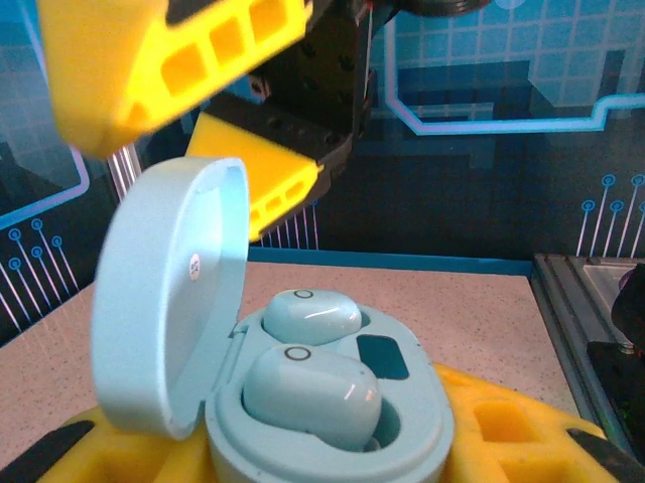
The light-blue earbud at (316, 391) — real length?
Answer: 0.020 m
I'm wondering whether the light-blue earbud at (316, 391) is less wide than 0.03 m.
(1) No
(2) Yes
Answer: (2) Yes
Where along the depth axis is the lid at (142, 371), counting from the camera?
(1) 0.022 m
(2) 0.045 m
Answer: (2) 0.045 m
